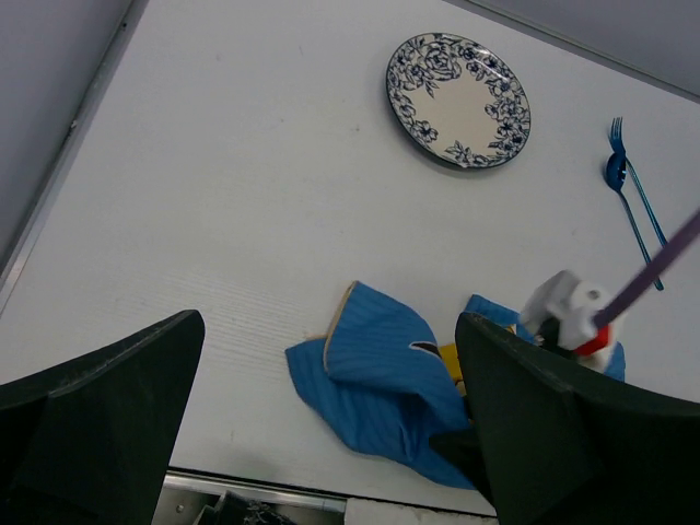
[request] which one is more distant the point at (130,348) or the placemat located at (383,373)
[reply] the placemat located at (383,373)
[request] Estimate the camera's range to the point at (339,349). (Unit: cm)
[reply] around 42 cm
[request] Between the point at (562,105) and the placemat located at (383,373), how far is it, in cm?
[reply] around 52 cm
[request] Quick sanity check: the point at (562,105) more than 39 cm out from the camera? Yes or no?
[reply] yes
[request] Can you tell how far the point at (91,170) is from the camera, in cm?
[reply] around 44 cm
